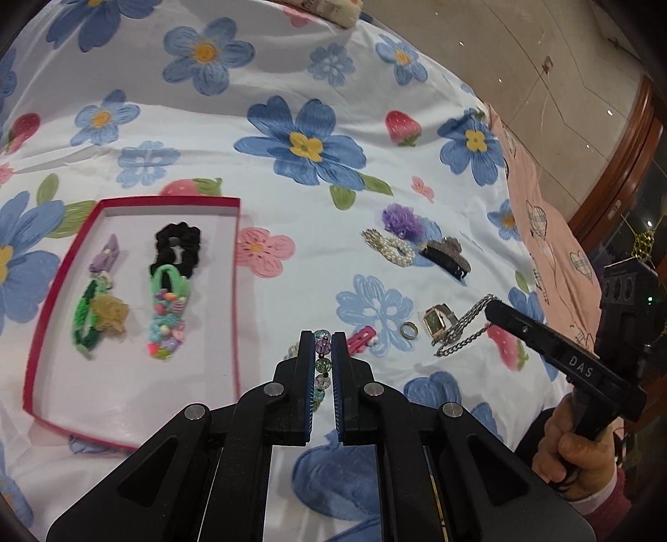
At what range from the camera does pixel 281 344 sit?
0.235 meters

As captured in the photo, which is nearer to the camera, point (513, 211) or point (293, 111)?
point (293, 111)

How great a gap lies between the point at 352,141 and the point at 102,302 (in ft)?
1.899

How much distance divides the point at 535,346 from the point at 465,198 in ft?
2.006

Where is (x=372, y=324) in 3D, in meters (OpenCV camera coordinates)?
(0.058, 0.058, 0.287)

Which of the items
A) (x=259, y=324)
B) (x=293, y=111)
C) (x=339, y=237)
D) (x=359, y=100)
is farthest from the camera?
(x=359, y=100)

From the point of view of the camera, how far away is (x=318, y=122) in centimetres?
50.5

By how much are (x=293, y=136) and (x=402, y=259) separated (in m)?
0.333

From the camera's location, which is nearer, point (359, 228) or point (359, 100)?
point (359, 228)

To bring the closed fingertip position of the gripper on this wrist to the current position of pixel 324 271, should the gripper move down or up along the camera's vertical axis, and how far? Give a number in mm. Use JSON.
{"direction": "up", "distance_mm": 38}

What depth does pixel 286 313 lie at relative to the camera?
0.853 feet

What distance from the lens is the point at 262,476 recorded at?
0.156ft

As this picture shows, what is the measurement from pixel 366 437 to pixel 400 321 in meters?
0.253

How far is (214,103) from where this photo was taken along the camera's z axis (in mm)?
385

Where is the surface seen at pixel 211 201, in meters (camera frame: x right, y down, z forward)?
(-0.143, -0.095, 0.305)

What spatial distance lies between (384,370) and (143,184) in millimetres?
421

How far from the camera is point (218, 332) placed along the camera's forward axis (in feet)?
0.723

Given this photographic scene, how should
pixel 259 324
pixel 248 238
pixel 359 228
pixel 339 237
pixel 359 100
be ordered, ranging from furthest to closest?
pixel 359 100, pixel 359 228, pixel 339 237, pixel 248 238, pixel 259 324

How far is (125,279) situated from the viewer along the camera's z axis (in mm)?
221

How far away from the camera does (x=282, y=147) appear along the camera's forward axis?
18.06 inches

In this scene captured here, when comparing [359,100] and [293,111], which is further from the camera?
[359,100]

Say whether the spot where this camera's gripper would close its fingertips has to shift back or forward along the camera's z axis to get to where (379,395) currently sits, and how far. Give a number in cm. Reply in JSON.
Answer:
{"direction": "back", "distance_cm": 5.5}

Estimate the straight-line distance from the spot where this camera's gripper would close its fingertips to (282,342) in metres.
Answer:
0.117

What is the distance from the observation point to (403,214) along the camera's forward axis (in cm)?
42.4

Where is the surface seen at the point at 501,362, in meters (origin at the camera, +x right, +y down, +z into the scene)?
(0.275, 0.134, 0.306)

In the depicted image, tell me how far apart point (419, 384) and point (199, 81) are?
1.914 feet

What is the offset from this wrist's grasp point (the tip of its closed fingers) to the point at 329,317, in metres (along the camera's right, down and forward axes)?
(0.008, 0.011, 0.143)
